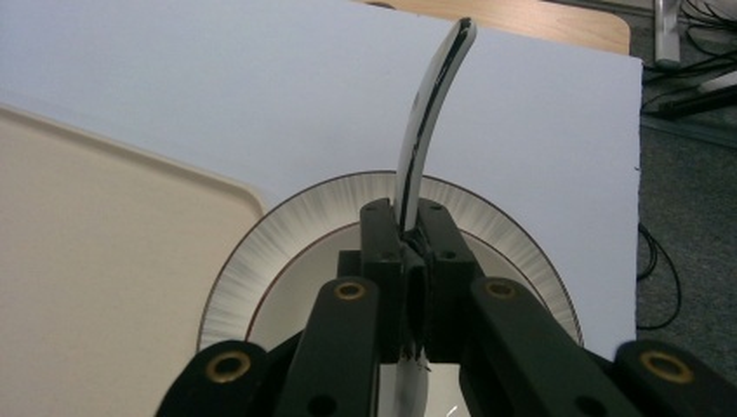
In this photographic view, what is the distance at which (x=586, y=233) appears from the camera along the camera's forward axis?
24.1cm

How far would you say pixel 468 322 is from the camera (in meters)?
0.074

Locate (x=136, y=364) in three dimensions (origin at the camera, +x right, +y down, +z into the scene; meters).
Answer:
(-0.124, 0.084, 0.201)

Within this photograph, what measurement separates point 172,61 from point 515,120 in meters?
0.295

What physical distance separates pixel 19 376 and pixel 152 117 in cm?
18.9

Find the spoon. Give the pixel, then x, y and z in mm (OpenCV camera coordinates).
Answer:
(430, 113), at (15, -23, 92)

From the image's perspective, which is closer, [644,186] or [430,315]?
[430,315]

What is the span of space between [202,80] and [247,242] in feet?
0.605

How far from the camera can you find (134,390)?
0.638 feet

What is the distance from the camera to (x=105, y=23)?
36.1 centimetres

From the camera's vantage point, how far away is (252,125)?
0.291m

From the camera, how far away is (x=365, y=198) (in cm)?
22.8

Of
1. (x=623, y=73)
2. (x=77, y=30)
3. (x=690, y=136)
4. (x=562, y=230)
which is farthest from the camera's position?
(x=690, y=136)

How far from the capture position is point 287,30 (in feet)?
1.152

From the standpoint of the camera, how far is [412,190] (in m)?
0.097

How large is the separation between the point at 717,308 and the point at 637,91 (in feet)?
3.035

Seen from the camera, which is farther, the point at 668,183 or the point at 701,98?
the point at 701,98

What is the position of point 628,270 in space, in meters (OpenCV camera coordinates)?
(0.158, 0.038, 0.228)
